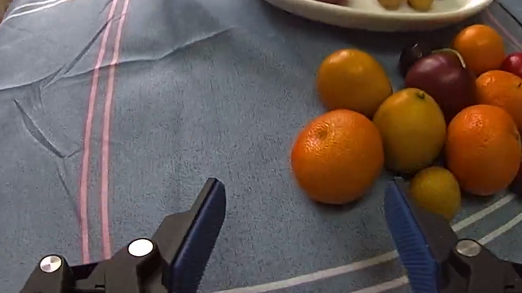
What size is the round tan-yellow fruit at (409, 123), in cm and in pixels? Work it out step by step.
Actual span ≈ 3.8 cm
Opposite edges: (401, 90), (421, 169)
Apparent span = √((421 − 401)² + (169 − 90)²) = 81 px
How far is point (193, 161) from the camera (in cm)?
16.3
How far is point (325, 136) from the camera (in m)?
0.135
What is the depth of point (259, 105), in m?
0.188
